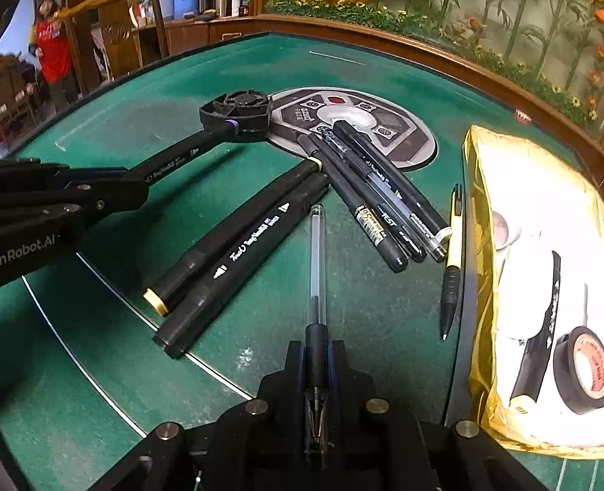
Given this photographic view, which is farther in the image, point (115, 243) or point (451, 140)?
point (451, 140)

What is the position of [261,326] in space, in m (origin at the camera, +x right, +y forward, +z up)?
(-0.020, 0.136, -0.039)

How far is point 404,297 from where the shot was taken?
0.153 m

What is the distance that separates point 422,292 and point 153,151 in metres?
0.246

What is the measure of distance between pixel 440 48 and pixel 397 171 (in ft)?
3.949

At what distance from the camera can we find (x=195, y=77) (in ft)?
1.205

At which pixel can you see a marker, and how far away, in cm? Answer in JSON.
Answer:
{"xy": [540, 333], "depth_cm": 12.2}

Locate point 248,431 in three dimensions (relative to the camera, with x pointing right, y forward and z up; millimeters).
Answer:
(-15, 65, -49)

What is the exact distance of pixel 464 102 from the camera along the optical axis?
411mm

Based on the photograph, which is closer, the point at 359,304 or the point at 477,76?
the point at 359,304

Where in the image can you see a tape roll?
(587,371)

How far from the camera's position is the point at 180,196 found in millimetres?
191

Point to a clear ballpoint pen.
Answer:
(317, 257)

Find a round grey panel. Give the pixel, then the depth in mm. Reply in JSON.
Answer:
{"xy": [394, 134], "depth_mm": 272}

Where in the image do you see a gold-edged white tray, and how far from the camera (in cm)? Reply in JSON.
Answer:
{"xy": [479, 238], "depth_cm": 15.0}

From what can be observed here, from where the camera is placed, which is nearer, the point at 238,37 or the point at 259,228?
the point at 259,228

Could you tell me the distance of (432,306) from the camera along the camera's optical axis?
15.0cm

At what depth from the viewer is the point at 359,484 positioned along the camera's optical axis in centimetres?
9.0

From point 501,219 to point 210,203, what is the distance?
0.196 metres

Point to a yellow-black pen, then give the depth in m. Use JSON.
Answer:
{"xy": [454, 257], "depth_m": 0.166}

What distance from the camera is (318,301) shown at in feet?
0.473

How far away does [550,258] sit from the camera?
0.135 meters

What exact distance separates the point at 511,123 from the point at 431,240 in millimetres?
442
